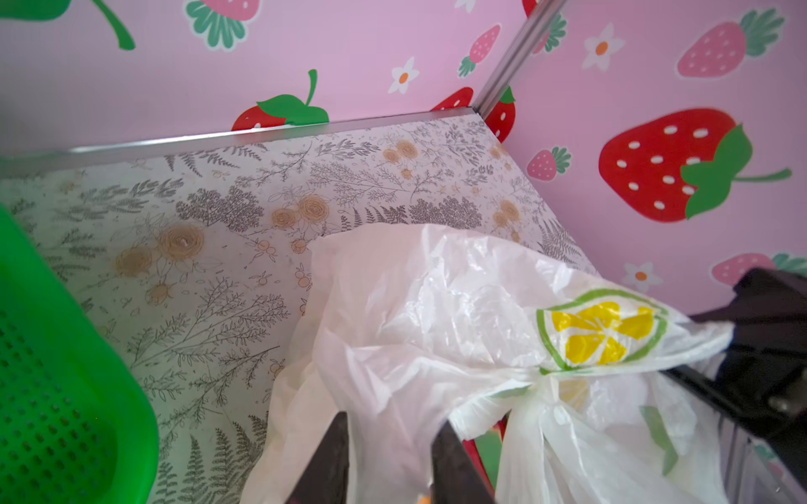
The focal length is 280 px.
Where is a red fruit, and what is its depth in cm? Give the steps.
Location: (671, 165)
Endpoints: (671, 114), (711, 209)
Size in pixels = sqrt((711 - 671)^2 + (209 - 114)^2) = 103 px
True size: about 15.6 cm
Distance = focal length * true size / size in pixels = 280 * 15.6 / 103 = 42.4 cm
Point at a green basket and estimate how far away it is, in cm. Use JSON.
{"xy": [80, 439], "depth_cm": 20.7}
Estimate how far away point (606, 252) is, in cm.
58.5
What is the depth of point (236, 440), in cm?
24.3
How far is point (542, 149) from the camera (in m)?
0.621
